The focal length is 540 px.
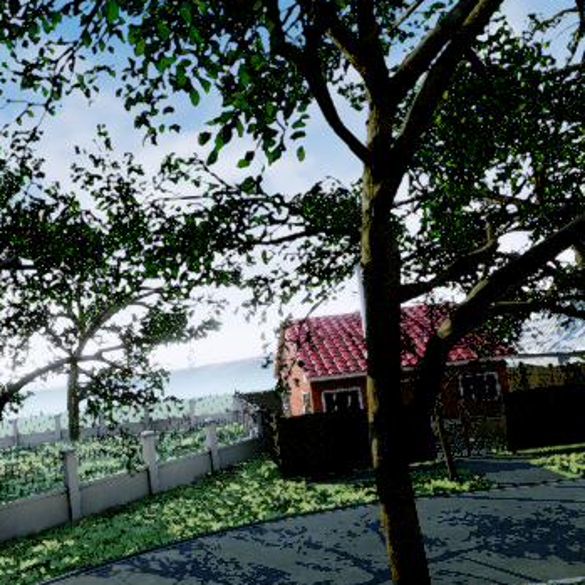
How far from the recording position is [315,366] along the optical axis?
27601mm

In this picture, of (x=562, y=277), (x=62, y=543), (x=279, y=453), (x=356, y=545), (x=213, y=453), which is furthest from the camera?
(x=213, y=453)

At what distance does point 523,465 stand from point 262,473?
969 cm

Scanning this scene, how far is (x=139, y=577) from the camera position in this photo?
11996mm

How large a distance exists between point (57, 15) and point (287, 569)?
1176 cm

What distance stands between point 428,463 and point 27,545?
15.4m

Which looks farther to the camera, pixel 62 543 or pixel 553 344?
pixel 553 344

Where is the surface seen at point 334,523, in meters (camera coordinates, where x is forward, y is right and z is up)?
(15.40, 1.12, -6.74)

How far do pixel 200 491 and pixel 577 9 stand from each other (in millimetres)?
17927

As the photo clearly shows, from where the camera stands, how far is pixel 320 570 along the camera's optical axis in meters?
12.0

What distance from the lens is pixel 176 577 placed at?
469 inches

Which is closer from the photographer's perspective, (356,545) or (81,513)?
(356,545)

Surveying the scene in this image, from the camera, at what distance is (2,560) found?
13.1 m

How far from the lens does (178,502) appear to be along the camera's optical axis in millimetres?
18696

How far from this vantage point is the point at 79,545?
46.5 feet

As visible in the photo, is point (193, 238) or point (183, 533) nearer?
point (193, 238)

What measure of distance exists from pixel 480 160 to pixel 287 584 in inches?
360

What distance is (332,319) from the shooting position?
32589mm

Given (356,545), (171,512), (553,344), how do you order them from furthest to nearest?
(553,344) → (171,512) → (356,545)

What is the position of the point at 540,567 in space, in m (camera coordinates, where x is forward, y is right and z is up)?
(11.68, 4.99, -5.75)

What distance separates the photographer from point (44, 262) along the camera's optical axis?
45.3 feet

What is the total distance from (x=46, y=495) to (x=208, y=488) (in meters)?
6.49

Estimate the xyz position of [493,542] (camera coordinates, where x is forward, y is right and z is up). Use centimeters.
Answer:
(1326, 463, -599)
